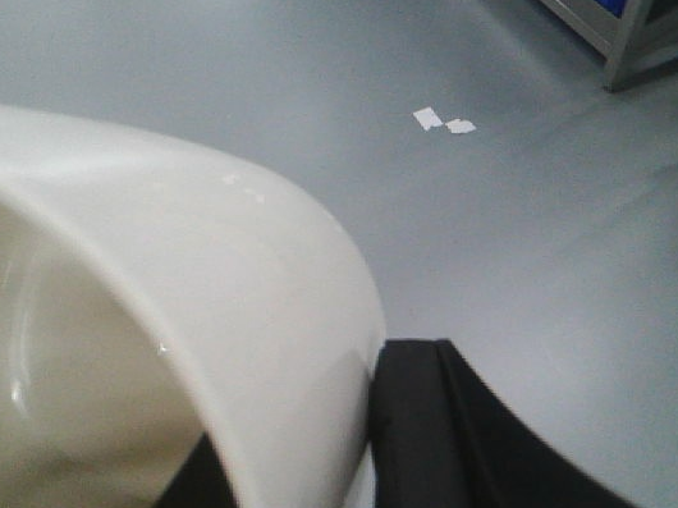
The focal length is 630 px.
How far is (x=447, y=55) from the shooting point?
1.575m

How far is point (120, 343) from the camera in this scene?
179 millimetres

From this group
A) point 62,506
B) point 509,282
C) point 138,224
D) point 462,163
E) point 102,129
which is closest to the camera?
point 138,224

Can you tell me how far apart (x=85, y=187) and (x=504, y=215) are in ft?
4.123

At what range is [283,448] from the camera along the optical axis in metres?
0.092

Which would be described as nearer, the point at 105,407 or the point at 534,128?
the point at 105,407

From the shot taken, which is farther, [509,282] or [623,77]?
[623,77]

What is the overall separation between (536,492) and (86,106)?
1679 millimetres

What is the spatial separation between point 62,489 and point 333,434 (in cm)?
11.0

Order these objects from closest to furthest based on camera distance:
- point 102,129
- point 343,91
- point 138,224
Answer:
point 138,224, point 102,129, point 343,91

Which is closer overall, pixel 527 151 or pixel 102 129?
pixel 102 129

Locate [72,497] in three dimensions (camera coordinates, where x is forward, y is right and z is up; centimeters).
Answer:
(17.8, -7.3, -6.6)

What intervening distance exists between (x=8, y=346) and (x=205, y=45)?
5.341ft

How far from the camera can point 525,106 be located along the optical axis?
145.8 cm

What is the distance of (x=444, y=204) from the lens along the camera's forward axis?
1.322m

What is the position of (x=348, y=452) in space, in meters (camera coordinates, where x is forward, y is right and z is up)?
(0.112, 0.002, -0.034)

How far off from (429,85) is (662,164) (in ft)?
1.807

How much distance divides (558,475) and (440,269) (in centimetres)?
116.6

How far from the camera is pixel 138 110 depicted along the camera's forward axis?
60.94 inches

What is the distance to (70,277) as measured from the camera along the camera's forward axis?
17.4 centimetres

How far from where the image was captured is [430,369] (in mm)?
114

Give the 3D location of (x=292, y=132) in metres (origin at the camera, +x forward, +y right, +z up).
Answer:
(1.468, -0.111, 0.287)

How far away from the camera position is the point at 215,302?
0.327 ft
